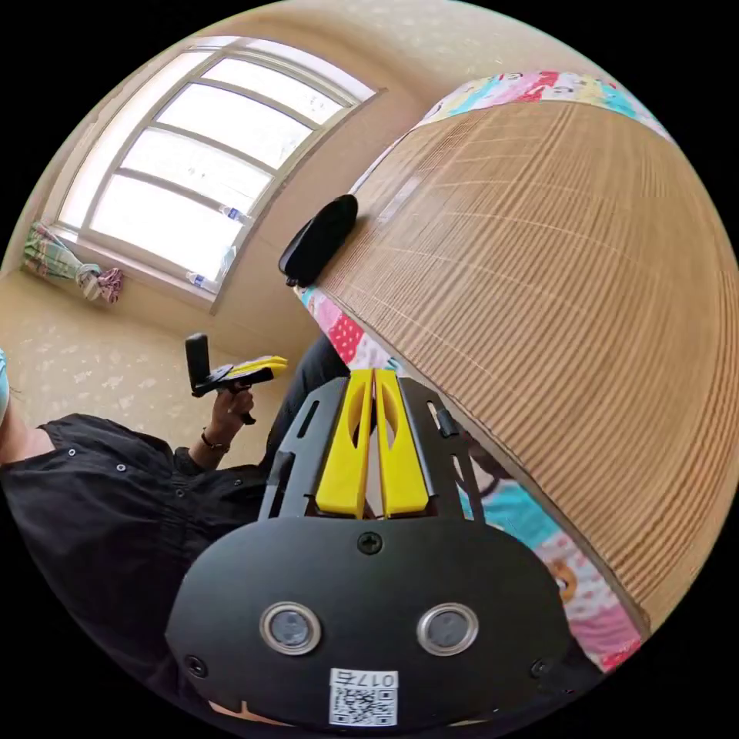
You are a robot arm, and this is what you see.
In terms of depth, which comes first from the camera: pixel (x=511, y=208) or pixel (x=382, y=260)?
=> pixel (x=511, y=208)
In terms of depth, which comes first from the camera: pixel (x=379, y=314) or pixel (x=363, y=249)?
=> pixel (x=379, y=314)
In terms of depth, which comes first from the camera: pixel (x=377, y=292) or pixel (x=423, y=357)?
=> pixel (x=423, y=357)
Let me know the depth of pixel (x=316, y=466). Give it in inches. No need to be exact. Leave out the unit.
=> 3
Say how far pixel (x=511, y=208) is from pixel (x=379, y=314). Give it in inches. No need to be exact. Leave out the unit.
=> 12
Please give distance of pixel (x=316, y=466) from pixel (x=382, y=260). Give it in inches. No need to be exact. Leave out the unit.
=> 19
